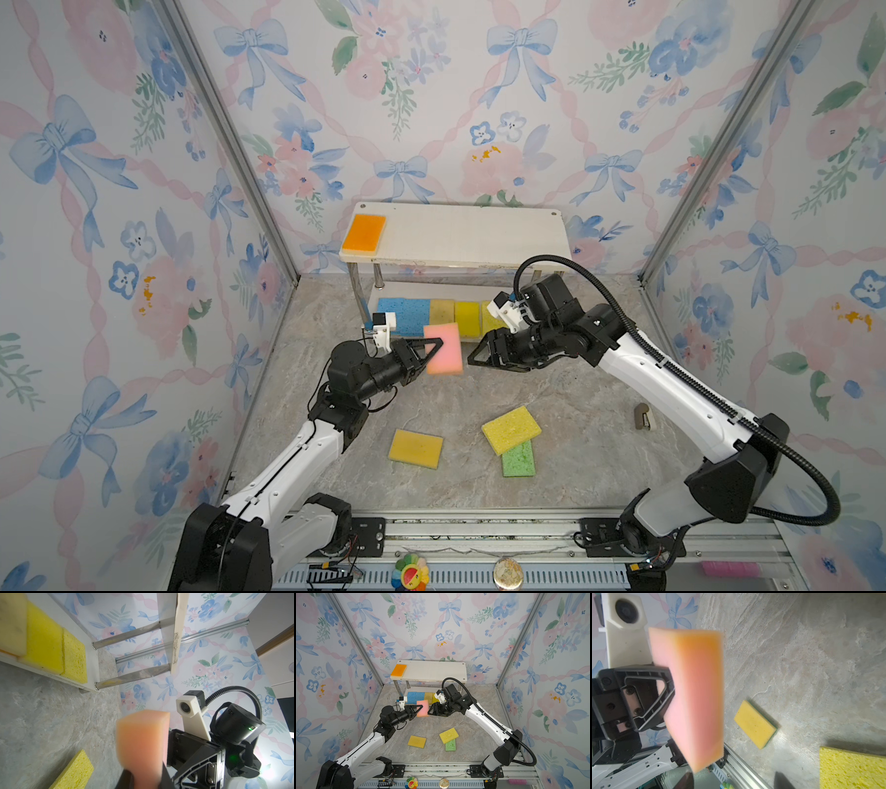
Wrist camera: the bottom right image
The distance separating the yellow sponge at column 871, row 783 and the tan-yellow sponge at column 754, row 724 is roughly 9.0 in.
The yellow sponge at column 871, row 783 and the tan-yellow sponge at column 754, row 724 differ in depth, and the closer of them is the yellow sponge.
